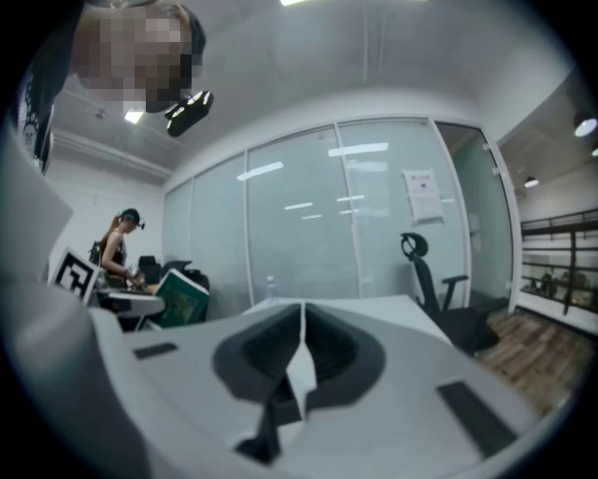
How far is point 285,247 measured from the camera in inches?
51.67

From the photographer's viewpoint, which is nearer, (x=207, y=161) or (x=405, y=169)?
(x=405, y=169)

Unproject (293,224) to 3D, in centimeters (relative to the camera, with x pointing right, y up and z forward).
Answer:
(-9.3, 11.3, 130.2)

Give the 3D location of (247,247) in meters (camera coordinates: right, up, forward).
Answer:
(-0.604, -0.121, 1.426)

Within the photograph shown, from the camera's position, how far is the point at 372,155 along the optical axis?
1133 mm

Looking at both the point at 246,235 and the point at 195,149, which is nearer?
the point at 246,235

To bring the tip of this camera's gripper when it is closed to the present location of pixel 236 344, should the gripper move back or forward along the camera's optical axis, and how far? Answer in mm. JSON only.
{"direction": "back", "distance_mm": 54}

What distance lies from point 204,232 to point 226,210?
49.4cm

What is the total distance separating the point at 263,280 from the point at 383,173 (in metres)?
1.534

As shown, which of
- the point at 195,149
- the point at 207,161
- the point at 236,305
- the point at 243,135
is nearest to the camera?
the point at 236,305

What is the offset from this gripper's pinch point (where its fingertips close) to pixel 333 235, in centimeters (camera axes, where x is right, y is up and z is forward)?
(26.2, 6.0, 109.1)

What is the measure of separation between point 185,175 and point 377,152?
2.924 meters

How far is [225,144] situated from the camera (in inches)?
66.34

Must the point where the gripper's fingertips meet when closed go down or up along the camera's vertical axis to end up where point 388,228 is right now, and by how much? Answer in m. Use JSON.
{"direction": "up", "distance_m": 0.115}

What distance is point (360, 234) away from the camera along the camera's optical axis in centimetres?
113.5

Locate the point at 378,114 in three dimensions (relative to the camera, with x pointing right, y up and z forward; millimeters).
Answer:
(795, 1287, 1096)

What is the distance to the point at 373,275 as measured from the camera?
3.555 feet

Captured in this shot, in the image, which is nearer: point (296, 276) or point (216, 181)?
point (296, 276)

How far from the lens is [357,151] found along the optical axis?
3.851 feet

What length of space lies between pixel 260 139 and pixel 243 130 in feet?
1.404

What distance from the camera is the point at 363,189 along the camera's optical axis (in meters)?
1.144

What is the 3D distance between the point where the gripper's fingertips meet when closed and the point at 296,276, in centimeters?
120.4

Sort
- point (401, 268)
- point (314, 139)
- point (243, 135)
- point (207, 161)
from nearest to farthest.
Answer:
point (401, 268)
point (314, 139)
point (243, 135)
point (207, 161)

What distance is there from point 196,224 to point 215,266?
698 mm

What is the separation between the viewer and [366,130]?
3.785 feet

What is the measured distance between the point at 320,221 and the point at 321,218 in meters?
0.027

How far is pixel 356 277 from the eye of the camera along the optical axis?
3.676 feet
